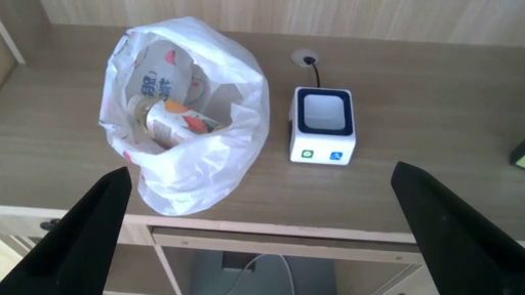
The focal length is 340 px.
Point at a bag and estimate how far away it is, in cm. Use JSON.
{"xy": [174, 60], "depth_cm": 60.5}
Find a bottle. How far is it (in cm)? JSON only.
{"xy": [172, 123], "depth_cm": 52.1}
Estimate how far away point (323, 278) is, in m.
1.174
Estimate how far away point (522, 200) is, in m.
0.527
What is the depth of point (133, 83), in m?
0.578
